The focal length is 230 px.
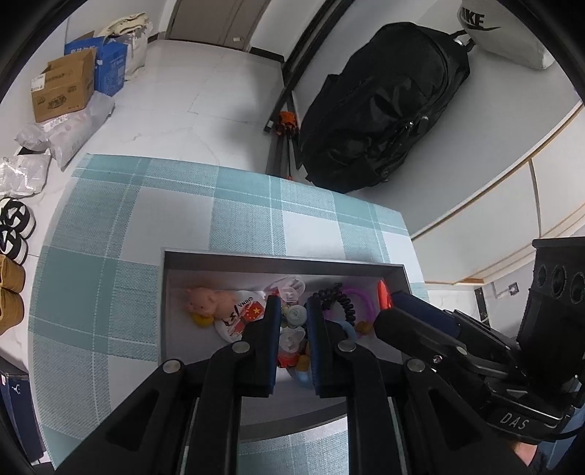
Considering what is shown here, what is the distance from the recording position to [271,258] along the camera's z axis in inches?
5.01

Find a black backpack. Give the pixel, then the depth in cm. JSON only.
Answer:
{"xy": [380, 110], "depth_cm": 30.7}

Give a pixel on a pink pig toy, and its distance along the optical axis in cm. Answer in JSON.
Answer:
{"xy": [205, 303], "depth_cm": 13.4}

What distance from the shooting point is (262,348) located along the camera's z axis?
7.8cm

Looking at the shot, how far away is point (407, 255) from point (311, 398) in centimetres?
23.2

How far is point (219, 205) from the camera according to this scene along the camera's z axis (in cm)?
19.9

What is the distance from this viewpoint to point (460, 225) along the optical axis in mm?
380

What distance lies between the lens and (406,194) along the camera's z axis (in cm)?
42.0

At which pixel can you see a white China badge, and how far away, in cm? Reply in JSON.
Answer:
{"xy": [241, 314], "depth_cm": 15.4}

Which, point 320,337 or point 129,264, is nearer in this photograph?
point 320,337

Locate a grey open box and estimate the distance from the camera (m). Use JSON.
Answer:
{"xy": [285, 261], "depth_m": 0.134}

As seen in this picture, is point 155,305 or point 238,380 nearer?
point 238,380

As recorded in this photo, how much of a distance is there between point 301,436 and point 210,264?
0.494ft

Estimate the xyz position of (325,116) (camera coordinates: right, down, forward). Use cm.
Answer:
(7.3, -28.7, 42.2)

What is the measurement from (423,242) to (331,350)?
0.46m

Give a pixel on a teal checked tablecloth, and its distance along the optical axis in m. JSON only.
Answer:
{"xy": [110, 256], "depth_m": 0.132}

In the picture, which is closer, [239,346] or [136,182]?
[239,346]

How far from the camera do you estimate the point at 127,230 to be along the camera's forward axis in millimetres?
147

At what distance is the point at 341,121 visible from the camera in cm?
37.4

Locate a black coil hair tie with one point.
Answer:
(343, 300)

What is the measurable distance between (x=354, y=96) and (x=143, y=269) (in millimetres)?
421

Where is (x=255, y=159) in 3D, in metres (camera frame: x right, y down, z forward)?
(-0.150, -0.366, 0.860)

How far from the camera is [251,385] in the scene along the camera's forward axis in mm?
64
